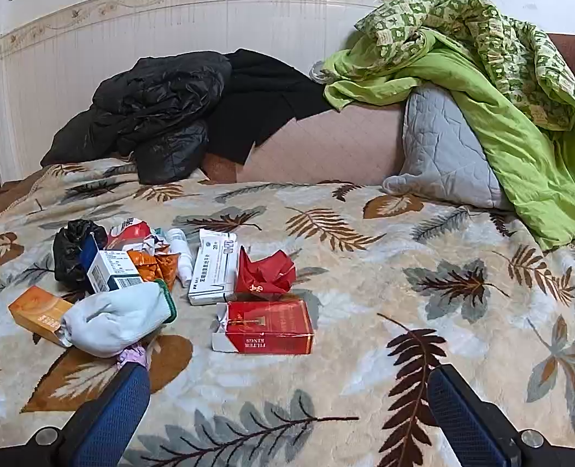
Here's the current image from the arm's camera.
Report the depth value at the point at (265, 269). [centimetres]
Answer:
The camera is 35.4 centimetres from the point at (265, 269).
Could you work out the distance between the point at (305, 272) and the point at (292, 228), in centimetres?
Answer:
They're about 12.3 centimetres apart.
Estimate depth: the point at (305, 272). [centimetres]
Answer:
Roughly 40.4 centimetres from the viewpoint.
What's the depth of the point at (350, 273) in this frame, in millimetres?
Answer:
407 millimetres from the camera.
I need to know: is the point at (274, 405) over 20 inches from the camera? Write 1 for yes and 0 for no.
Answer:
0
